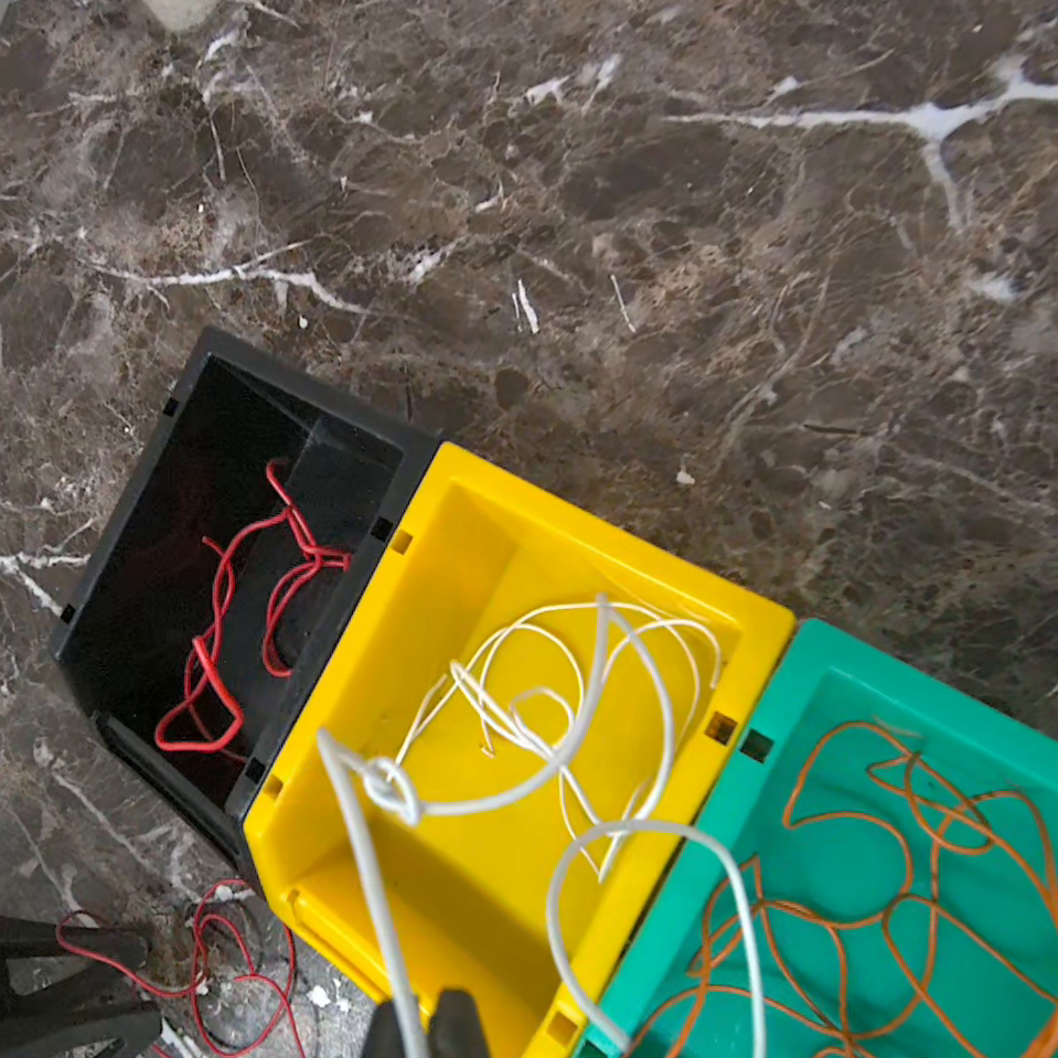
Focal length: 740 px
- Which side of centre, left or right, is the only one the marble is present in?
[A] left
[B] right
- [B] right
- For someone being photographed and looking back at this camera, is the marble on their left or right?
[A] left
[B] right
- [A] left
